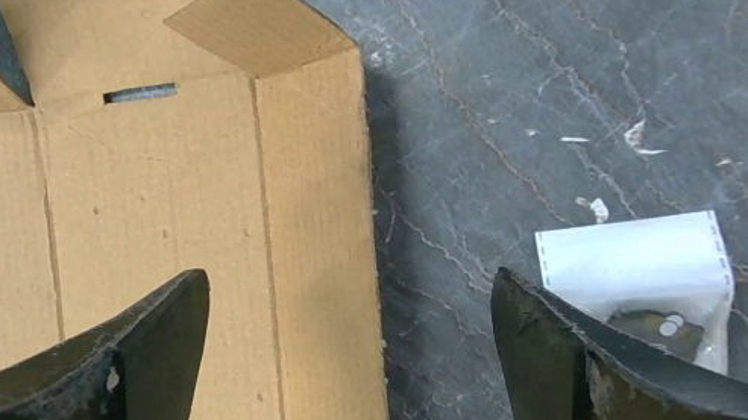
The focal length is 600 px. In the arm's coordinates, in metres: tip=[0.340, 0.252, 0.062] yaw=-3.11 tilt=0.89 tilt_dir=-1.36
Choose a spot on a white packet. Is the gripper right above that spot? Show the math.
White packet: pixel (657, 264)
Where the gripper would land: (374, 269)
Error right in the picture: about 0.084 m
Error up in the picture: about 0.002 m
Picture right, in the arm's axes = (cos(yaw), sin(yaw)) = (cos(-3.11), sin(-3.11)) = (-1.000, -0.032)
Picture up, in the arm's axes = (-sin(yaw), cos(yaw)) = (0.032, -1.000)
Move = error right * picture right + error up * picture up = 0.084 * (-1.000, -0.032) + 0.002 * (0.032, -1.000) = (-0.084, -0.005) m
Target = tip + move = (0.340, 0.252) + (-0.084, -0.005) = (0.256, 0.247) m
Length of the move = sqrt((-0.084)^2 + (-0.005)^2) = 0.084 m
Lined up (within 0.02 m)? 0.084 >= 0.02, so no
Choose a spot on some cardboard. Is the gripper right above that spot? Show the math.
Cardboard: pixel (28, 220)
Where the gripper would land: (374, 269)
Error right in the picture: about -0.137 m
Error up in the picture: about 0.014 m
Picture right, in the arm's axes = (cos(yaw), sin(yaw)) = (cos(-3.11), sin(-3.11)) = (-1.000, -0.032)
Picture up, in the arm's axes = (-sin(yaw), cos(yaw)) = (0.032, -1.000)
Move = error right * picture right + error up * picture up = -0.137 * (-1.000, -0.032) + 0.014 * (0.032, -1.000) = (0.137, -0.010) m
Target = tip + move = (0.340, 0.252) + (0.137, -0.010) = (0.477, 0.242) m
Length of the move = sqrt(0.137^2 + (-0.010)^2) = 0.137 m
Lined up (within 0.02 m)? 0.137 >= 0.02, so no
